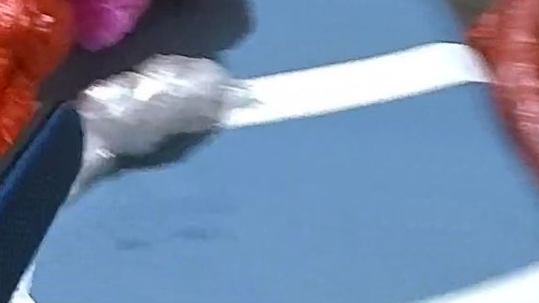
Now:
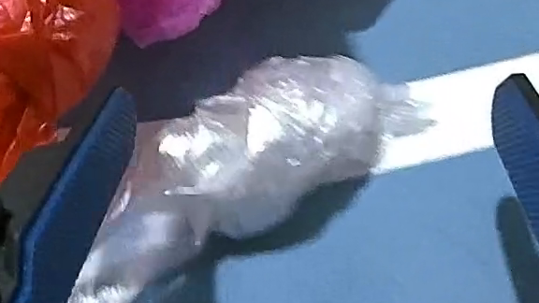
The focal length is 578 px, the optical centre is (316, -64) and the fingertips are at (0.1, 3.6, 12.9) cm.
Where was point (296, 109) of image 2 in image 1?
[166, 78]
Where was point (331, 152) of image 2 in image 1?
[188, 107]
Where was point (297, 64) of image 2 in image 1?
[171, 58]
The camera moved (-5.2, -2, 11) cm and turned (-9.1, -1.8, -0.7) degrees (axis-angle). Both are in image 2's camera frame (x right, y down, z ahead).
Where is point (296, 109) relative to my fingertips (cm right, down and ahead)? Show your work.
In image 1: (166, 78)
Lens distortion: small
With the camera's turn undone = (166, 78) rotated by (9.1, 1.8, 0.7) degrees = (188, -19)
Shift in y = -19 - 109 = -128 px
Pixels from centre = -19 - (-64) = 45 px
Depth = (focal length * move down - pixels from centre * move ahead) / shift = (578 * (-2) - 45 * 11) / (-128) = (-1156 - 495) / (-128) = -1651 / (-128) = 12.9 cm
Right of the camera = (x - centre x) * depth / focal length = (296 - 316) * 12.9 / 578 = -0.4 cm
Down from the camera = (y - centre y) * depth / focal length = (109 - (-64)) * 12.9 / 578 = 3.9 cm
Offset = (right, down, depth) - fingertips = (-0.4, 3.9, 12.9) - (0.1, 3.6, 12.9) = (-0.5, 0.3, 0.0) cm
Between the fingers? yes
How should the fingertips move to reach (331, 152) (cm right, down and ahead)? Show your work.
In image 1: (188, 107)
Lens distortion: small
With the camera's turn undone = (188, 107) rotated by (9.1, 1.8, 0.7) degrees = (209, 9)
Shift in y = 9 - 152 = -143 px
Pixels from centre = 9 - (-64) = 73 px
Depth = (focal length * move down - pixels from centre * move ahead) / shift = (578 * (-2) - 73 * 11) / (-143) = (-1156 - 803) / (-143) = -1959 / (-143) = 13.7 cm
Right of the camera: about 0.4 cm
Down from the camera: about 5.4 cm
Offset = (right, down, depth) - fingertips = (0.4, 5.4, 13.7) - (0.1, 3.6, 12.9) = (0.3, 1.8, 0.8) cm
Between the fingers? no
